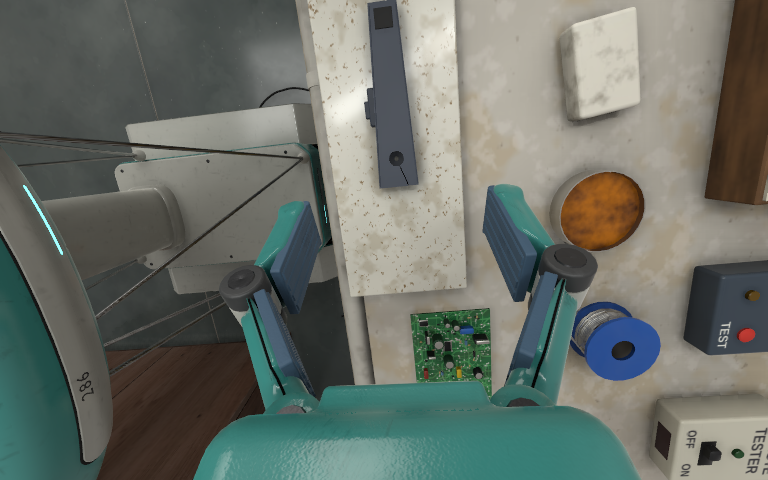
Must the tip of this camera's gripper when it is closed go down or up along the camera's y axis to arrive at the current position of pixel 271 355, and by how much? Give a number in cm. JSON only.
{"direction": "down", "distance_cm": 3.6}

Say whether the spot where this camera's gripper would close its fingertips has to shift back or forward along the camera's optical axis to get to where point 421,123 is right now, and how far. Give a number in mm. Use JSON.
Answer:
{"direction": "forward", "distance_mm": 92}

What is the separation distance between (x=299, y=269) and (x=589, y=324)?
0.252m

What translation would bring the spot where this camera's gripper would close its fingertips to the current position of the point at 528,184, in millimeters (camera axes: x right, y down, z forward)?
(107, -37, 108)

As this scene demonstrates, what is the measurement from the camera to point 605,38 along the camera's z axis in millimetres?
199

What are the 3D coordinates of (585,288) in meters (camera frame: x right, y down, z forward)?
(0.059, 0.014, 0.091)

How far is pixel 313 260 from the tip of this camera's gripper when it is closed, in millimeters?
41

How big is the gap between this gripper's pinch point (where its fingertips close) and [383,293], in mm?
139

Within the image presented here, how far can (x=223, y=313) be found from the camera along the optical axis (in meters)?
1.148

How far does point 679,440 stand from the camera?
10.52 inches

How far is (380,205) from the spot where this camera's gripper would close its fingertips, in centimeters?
11.1

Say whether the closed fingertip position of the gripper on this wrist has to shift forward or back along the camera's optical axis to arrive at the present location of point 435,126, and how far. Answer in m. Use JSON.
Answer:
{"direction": "forward", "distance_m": 0.092}

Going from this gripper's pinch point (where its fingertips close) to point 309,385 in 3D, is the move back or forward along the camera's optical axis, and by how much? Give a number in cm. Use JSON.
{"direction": "back", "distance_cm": 4.9}

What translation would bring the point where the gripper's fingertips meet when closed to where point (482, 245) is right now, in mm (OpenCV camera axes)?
(76, 11, 122)

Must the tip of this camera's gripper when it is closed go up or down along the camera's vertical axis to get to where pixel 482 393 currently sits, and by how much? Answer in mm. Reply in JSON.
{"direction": "down", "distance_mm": 36}

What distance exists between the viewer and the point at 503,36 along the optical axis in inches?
8.60

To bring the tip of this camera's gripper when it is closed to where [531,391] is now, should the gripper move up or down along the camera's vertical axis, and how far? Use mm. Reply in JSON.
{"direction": "down", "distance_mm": 38}

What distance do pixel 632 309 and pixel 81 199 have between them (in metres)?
0.880

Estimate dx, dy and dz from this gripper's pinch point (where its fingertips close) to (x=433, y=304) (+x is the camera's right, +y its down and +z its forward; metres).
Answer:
(0.037, 0.064, 0.138)

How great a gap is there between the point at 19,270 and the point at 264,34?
3.073 ft
